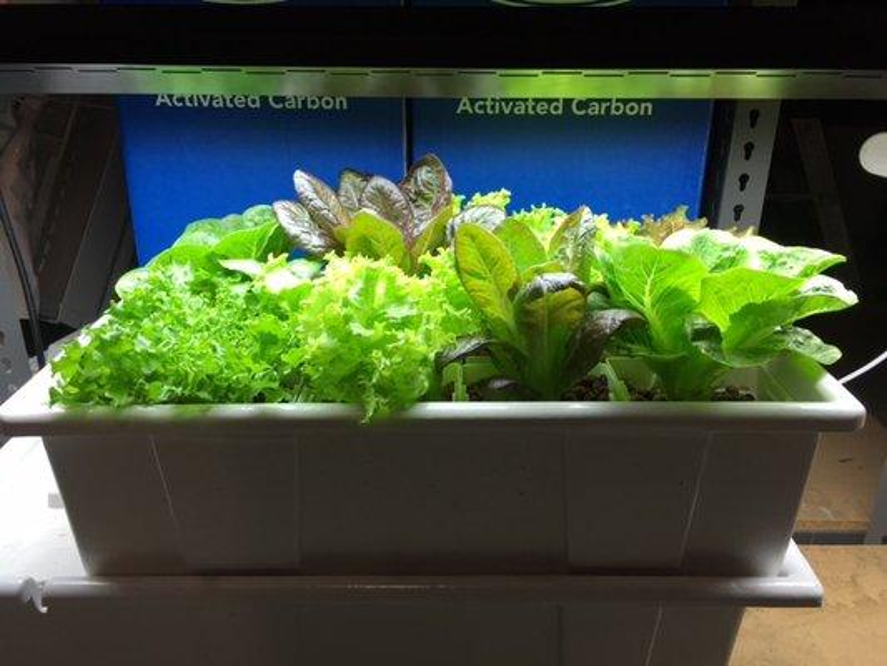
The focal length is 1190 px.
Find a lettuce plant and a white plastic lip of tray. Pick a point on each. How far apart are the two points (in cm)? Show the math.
Lettuce plant: at (714, 300), depth ≈ 88.7 cm
White plastic lip of tray: at (461, 588), depth ≈ 91.9 cm
Offset in the image plane ≈ 28.9 cm
Depth offset = 91.9 − 88.7 = 3.2 cm
Total distance = √(offset in the image plane² + depth offset²) = √(28.9² + 3.2²) = 29.1 cm
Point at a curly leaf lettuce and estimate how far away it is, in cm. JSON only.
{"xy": [370, 335], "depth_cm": 87.2}
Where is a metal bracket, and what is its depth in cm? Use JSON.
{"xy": [748, 165], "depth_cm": 116.5}
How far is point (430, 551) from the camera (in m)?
0.93
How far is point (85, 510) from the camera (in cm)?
92.7
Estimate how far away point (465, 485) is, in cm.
90.7
